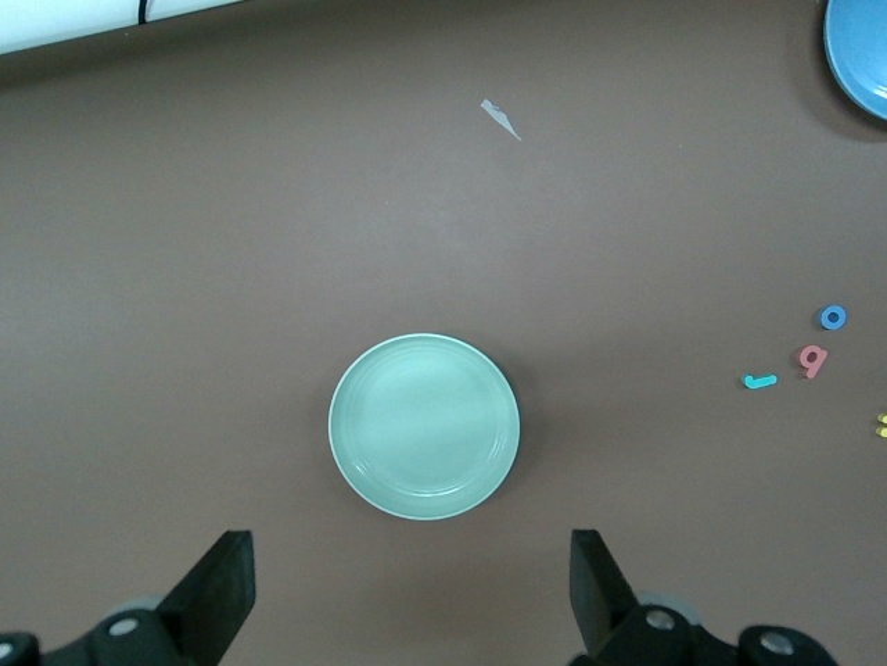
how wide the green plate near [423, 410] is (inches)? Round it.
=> 8in
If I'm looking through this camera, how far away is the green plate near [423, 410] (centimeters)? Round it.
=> 57cm
